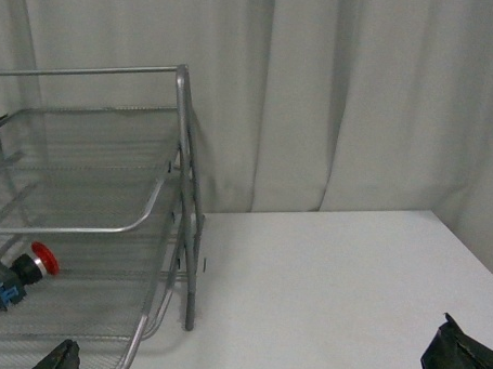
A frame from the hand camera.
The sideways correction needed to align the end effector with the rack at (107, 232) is eighty-six millimetres to the left.
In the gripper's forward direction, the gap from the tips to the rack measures two hundred thirty-two millimetres.
